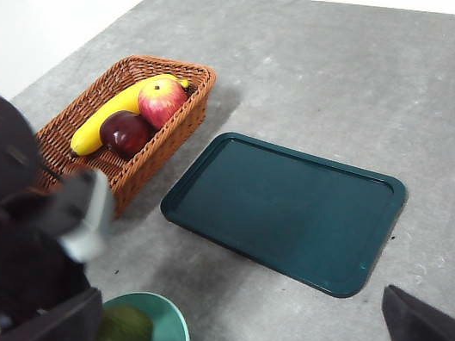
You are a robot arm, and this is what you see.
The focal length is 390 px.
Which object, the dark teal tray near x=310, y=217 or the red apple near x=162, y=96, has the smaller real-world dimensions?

the red apple

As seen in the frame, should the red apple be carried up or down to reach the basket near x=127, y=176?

down

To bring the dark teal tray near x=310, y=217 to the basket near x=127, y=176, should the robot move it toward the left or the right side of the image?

left

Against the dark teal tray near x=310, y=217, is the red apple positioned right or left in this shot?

left

